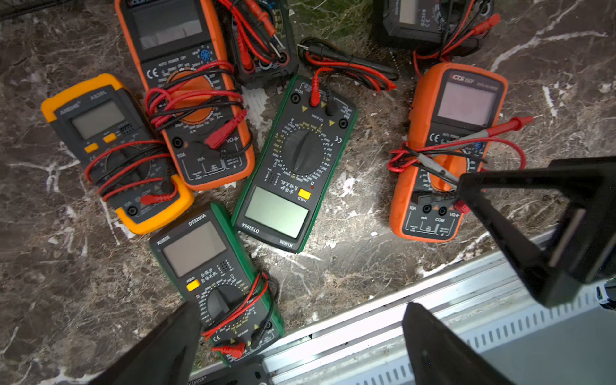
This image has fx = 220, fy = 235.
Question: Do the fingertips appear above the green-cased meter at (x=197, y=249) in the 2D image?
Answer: No.

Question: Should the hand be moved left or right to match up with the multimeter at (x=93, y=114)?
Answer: I'm going with left.

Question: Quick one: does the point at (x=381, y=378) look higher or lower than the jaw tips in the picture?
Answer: In the picture, the point at (x=381, y=378) appears lower than the jaw tips.

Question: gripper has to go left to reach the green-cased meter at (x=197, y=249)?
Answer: Yes

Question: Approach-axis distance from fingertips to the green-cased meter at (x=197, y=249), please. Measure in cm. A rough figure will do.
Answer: That'd be 12 centimetres.

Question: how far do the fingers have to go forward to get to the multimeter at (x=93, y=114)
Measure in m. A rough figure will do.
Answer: Close to 0.15 metres.

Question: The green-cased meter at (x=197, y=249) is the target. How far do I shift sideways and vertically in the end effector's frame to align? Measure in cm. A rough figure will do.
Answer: Move 11 centimetres to the left and 7 centimetres down.

